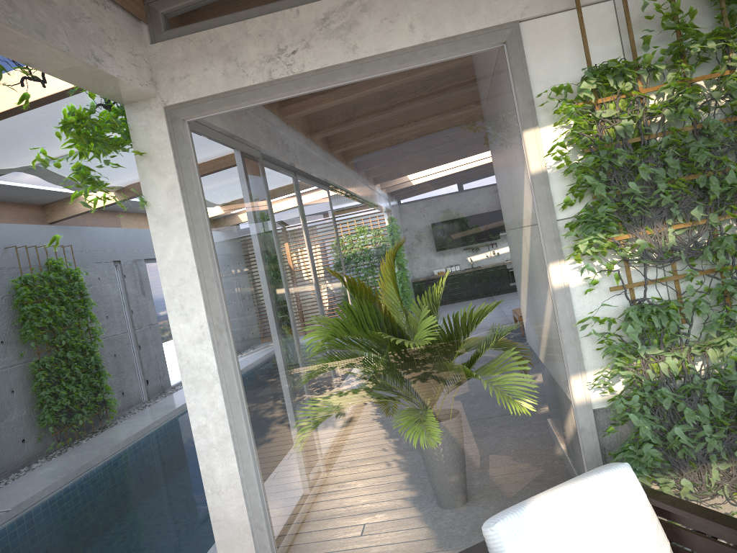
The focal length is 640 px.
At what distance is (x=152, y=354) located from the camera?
11440 mm

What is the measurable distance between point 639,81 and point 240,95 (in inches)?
75.2

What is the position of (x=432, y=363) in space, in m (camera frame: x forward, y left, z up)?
(3.23, -0.32, -0.44)

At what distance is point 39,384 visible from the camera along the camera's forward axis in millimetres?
8075

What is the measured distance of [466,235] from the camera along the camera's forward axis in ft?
10.4

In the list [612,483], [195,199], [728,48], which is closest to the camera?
[612,483]

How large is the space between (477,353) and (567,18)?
167cm

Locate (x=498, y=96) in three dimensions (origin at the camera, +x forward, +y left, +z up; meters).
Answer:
(3.11, -0.63, 0.88)

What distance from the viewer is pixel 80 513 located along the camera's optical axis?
584cm

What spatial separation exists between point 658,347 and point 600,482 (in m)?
0.94

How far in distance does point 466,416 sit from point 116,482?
4.80 meters

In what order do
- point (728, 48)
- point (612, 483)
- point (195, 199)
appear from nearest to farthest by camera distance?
point (612, 483) → point (728, 48) → point (195, 199)

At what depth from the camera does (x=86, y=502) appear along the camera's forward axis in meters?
6.12

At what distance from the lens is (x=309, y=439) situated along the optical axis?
3.33 meters

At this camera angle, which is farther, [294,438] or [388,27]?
[294,438]

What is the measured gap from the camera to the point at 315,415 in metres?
3.32

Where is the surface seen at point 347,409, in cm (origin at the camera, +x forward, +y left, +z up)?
(330, 11, -69)

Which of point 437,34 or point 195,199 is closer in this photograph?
point 437,34

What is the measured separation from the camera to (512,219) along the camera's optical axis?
3138 mm

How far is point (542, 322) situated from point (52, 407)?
712 centimetres

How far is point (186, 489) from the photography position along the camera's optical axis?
5.90 metres

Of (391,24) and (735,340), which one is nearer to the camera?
(735,340)

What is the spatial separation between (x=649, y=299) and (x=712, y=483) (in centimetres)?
87
